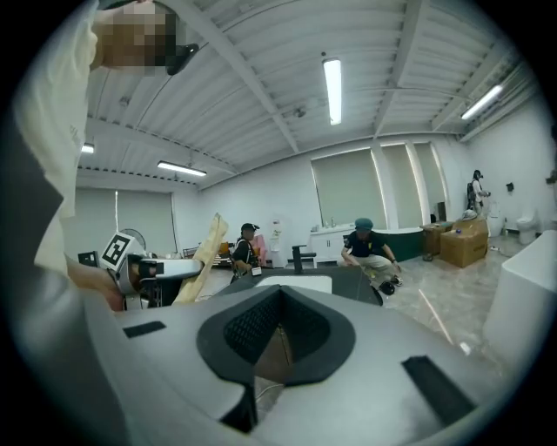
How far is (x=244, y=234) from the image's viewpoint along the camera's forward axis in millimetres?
2107

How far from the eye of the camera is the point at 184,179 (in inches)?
151.47

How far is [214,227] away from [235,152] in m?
3.447

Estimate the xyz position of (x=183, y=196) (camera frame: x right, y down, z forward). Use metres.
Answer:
(-3.430, -0.840, 4.074)

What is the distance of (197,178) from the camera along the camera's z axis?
405.2 cm

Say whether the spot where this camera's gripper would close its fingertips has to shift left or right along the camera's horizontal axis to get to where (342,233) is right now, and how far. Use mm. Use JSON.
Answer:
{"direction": "right", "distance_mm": 1285}

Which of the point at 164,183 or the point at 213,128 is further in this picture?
the point at 164,183

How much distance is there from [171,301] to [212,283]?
3258 mm

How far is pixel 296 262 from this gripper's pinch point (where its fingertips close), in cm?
80.5

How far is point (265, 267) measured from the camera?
2.317 m

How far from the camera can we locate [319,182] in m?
3.244

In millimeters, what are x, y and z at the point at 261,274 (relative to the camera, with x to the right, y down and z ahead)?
(-127, 409, 926)

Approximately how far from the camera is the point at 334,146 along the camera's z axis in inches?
118.76

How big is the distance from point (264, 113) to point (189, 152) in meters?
1.799

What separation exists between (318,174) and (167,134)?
345.5 centimetres

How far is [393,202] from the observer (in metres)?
2.468

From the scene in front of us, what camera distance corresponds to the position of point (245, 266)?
1.809m

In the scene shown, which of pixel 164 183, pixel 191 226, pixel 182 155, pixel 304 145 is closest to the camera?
pixel 182 155

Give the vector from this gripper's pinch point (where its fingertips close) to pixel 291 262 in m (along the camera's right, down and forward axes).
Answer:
(0.363, 1.091, 3.283)

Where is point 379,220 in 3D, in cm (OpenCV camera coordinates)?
(246.2, 2.5, 272.8)

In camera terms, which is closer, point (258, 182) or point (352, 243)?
point (352, 243)

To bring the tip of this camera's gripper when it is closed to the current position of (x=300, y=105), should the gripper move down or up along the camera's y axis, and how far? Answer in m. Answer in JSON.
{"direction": "up", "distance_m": 1.708}

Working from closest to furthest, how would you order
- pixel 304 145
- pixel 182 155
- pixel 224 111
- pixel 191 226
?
pixel 224 111
pixel 182 155
pixel 304 145
pixel 191 226

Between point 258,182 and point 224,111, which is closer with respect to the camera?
point 224,111

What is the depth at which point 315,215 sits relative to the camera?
3.246 meters

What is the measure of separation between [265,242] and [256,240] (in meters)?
0.545

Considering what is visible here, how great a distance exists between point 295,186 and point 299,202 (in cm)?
43.9
